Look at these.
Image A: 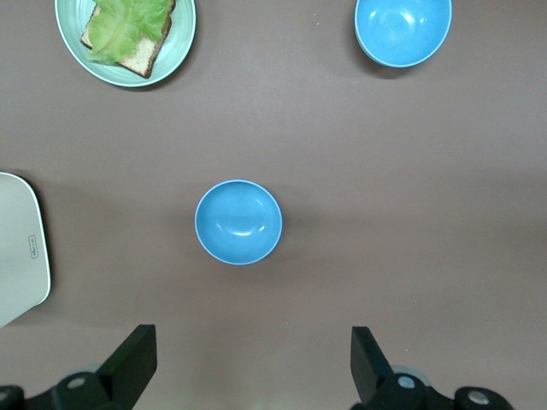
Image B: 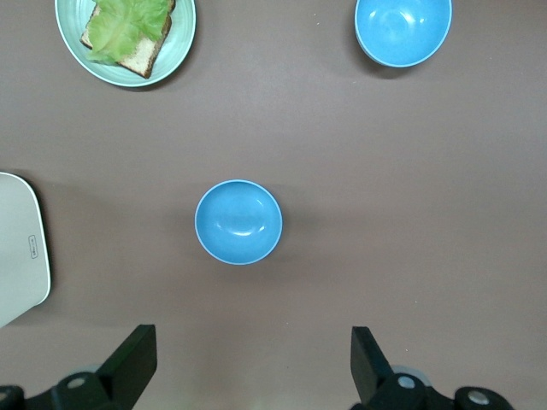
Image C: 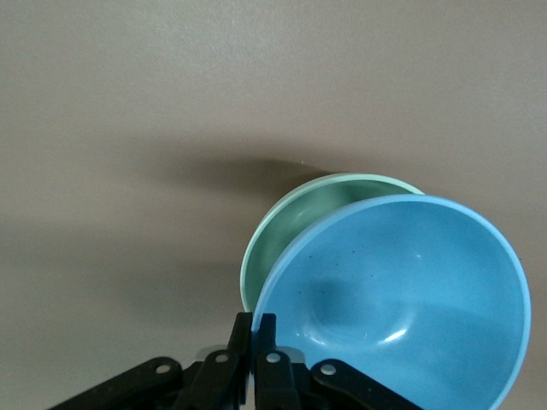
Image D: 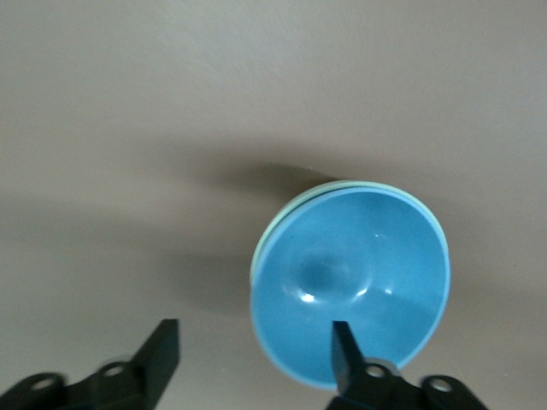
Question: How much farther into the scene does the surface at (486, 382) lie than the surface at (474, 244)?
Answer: 55 mm

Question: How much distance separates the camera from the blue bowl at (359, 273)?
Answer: 266 mm

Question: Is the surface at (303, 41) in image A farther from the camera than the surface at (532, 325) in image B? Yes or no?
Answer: no

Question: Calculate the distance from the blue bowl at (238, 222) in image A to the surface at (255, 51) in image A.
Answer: 269 mm

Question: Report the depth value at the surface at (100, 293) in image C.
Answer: 250 mm

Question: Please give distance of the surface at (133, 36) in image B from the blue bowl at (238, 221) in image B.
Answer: 315 mm

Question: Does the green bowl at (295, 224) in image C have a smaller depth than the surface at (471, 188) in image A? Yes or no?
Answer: yes

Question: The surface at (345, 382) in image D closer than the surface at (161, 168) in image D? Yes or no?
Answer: yes

